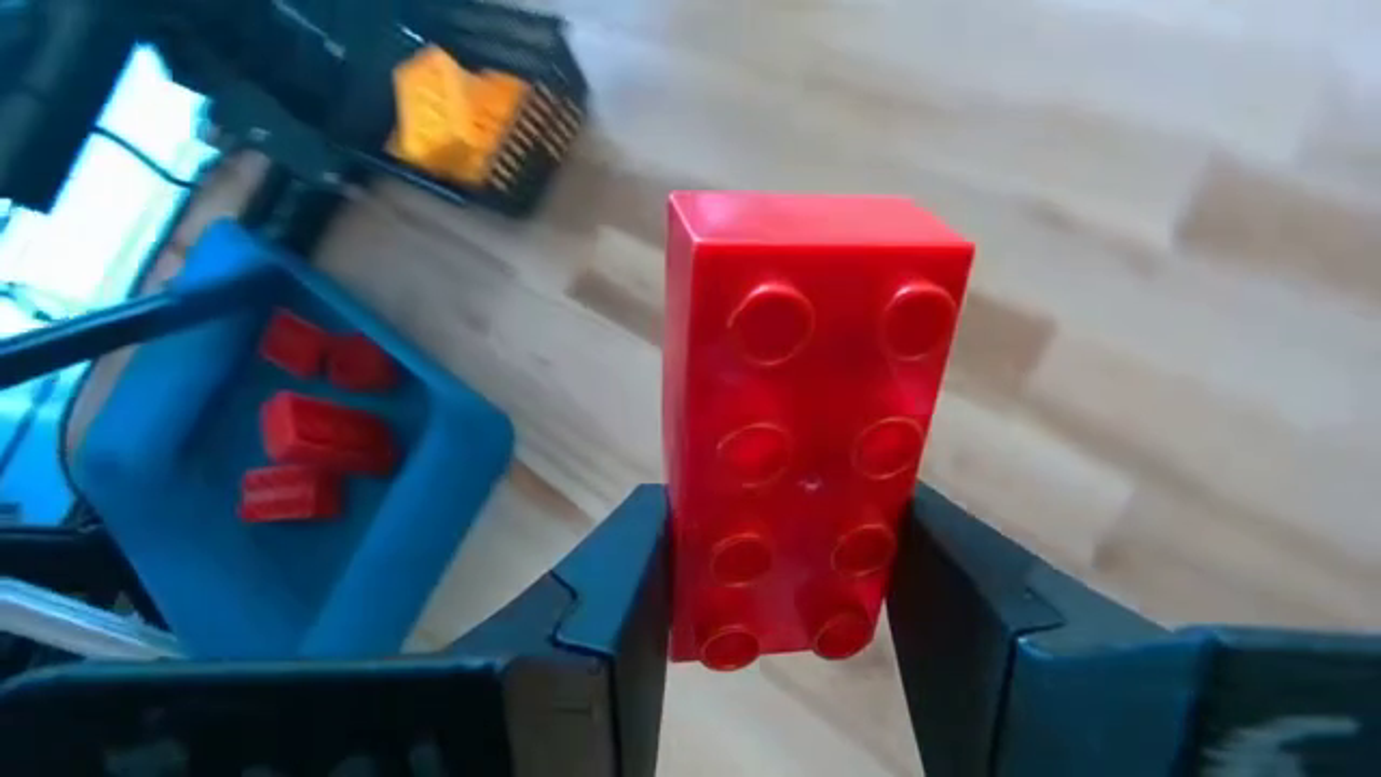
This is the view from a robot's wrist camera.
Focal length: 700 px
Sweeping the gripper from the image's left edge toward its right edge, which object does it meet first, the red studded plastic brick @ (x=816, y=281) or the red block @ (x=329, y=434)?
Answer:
the red block
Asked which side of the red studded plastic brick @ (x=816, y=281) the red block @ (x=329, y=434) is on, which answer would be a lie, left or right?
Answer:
right
